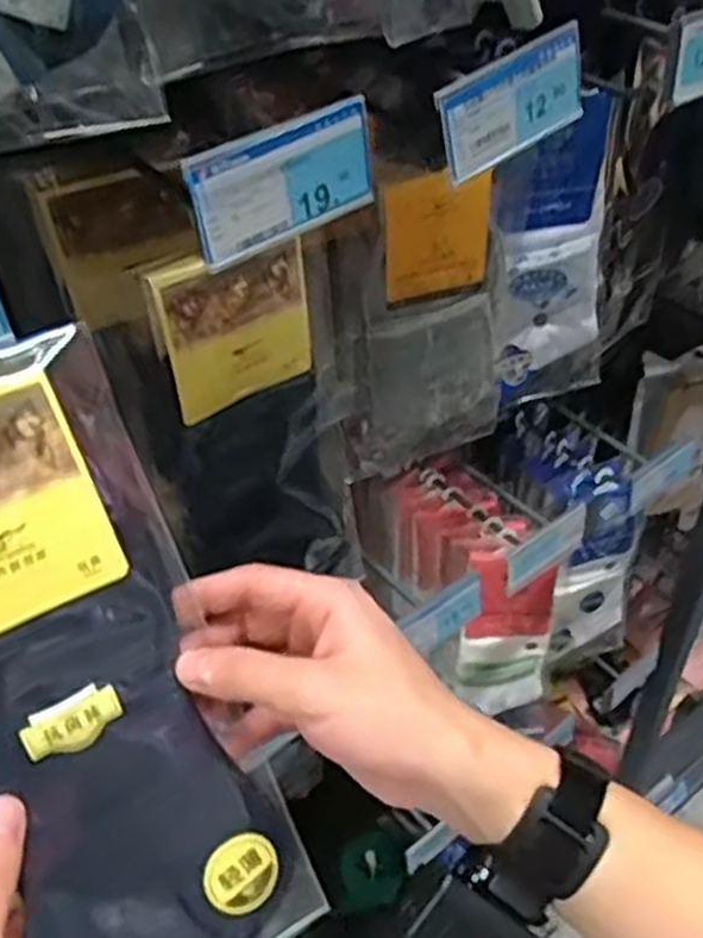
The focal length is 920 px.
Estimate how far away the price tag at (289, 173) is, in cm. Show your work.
Edges: (193, 217), (369, 151)
Real size ≈ 7.1 cm
Size in pixels = √((369 − 193)² + (217 − 151)²) = 188 px
Distance from the camera = focal length × real size ÷ size in pixels = 920 × 7.1 ÷ 188 = 34.7 cm
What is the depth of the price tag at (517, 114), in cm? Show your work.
Edges: (575, 22), (453, 185)
Real size ≈ 9.0 cm
Size in pixels = √((575 − 453)² + (185 − 22)²) = 204 px
Distance from the camera = focal length × real size ÷ size in pixels = 920 × 9.0 ÷ 204 = 40.6 cm
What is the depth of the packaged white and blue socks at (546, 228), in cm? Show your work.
Edges: (587, 91), (566, 390)
Real size ≈ 21.5 cm
Size in pixels = √((587 − 566)² + (390 − 91)²) = 300 px
Distance from the camera = focal length × real size ÷ size in pixels = 920 × 21.5 ÷ 300 = 65.9 cm
